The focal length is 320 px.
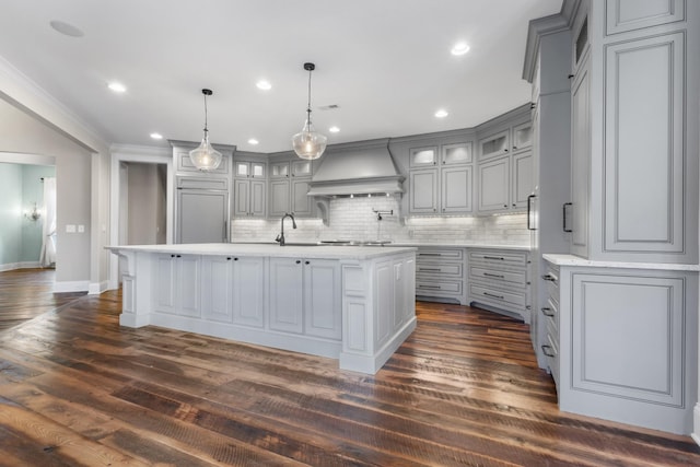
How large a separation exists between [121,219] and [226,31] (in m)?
5.63

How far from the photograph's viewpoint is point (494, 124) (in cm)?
467

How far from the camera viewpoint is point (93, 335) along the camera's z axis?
3.33 metres

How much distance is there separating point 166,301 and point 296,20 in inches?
121

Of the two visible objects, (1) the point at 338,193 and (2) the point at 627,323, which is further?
(1) the point at 338,193

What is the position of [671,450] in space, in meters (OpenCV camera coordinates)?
(1.55, 1.05, 1.57)

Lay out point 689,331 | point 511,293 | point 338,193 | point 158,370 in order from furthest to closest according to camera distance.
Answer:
point 338,193, point 511,293, point 158,370, point 689,331

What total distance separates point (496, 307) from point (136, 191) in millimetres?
7422

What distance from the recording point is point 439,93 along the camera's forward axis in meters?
3.84

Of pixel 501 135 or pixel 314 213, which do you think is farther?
pixel 314 213

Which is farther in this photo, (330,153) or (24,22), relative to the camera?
(330,153)

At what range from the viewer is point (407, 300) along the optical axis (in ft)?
11.2

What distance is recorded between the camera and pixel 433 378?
2.37 m

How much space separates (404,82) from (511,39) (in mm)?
1114

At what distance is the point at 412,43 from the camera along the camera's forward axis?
2.81 meters

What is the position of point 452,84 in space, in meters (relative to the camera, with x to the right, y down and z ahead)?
(1.14, -1.66, 3.61)

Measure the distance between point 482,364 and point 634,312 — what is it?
1184 millimetres

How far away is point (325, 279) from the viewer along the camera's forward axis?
2.71m

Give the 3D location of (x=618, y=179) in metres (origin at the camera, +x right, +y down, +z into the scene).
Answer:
(1.49, -0.30, 1.80)

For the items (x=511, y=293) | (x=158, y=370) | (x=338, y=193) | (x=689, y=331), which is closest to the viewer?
(x=689, y=331)

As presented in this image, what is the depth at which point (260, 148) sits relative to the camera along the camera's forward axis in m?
6.38

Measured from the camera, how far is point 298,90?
3736 millimetres

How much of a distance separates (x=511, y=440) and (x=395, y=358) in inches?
47.1
